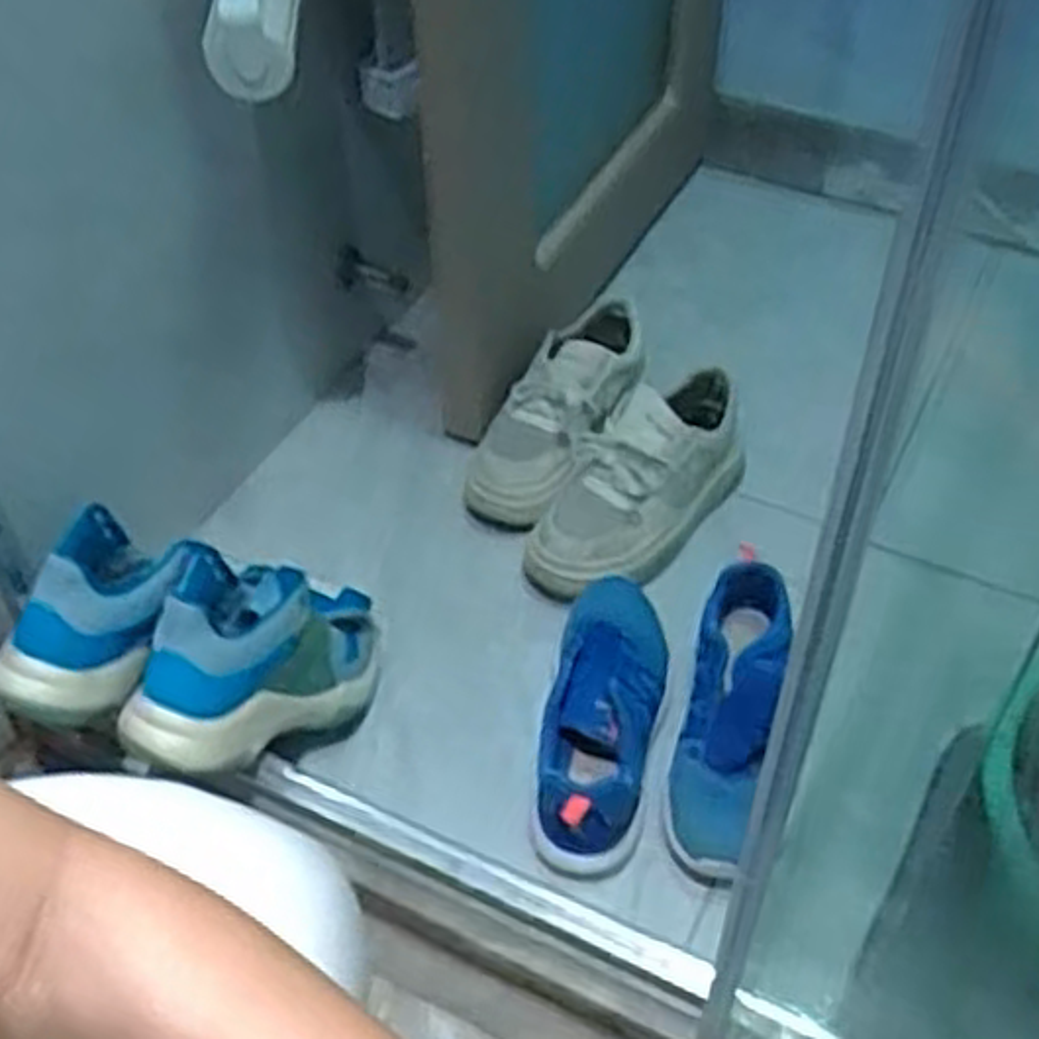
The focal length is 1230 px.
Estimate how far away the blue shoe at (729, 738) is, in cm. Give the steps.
Opposite edges: (760, 559), (694, 876)
Physical size across the line of sight: about 26.2 cm
Size in the image = sqrt((760 - 694)^2 + (876 - 559)^2) = 324 px
Distance = focal length * physical size / size in the image = 1230 * 26.2 / 324 = 99.5 cm
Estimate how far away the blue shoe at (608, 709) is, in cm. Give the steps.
Opposite edges: (627, 578), (574, 877)
Physical size across the line of sight: about 24.9 cm
Size in the image = sqrt((627 - 574)^2 + (877 - 578)^2) = 304 px
Distance = focal length * physical size / size in the image = 1230 * 24.9 / 304 = 100.7 cm
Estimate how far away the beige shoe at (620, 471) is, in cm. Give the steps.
Opposite edges: (727, 374), (547, 595)
Physical size across the line of sight: about 26.8 cm
Size in the image = sqrt((727 - 547)^2 + (595 - 374)^2) = 285 px
Distance = focal length * physical size / size in the image = 1230 * 26.8 / 285 = 115.7 cm
